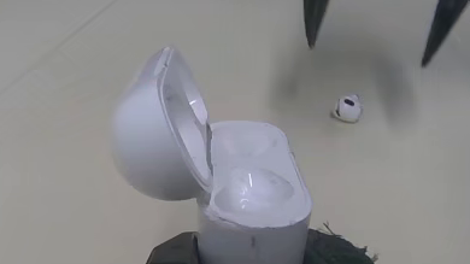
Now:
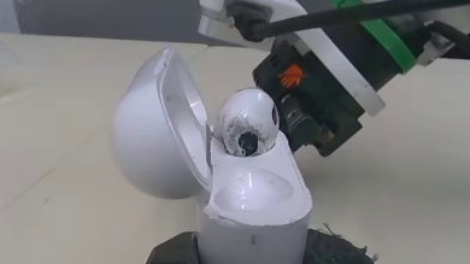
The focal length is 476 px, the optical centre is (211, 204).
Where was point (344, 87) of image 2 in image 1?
moved
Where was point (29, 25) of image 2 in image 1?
out of view
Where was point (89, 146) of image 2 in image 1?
[23, 88]
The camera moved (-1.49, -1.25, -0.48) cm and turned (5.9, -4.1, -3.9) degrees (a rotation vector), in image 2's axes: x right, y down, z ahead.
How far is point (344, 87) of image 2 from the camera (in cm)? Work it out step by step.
Same point in image 1: it moved, so can't triangulate
Depth ≈ 22.5 cm
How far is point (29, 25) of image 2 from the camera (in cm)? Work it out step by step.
Same point in image 1: out of view, so can't triangulate
Depth ≈ 84.9 cm
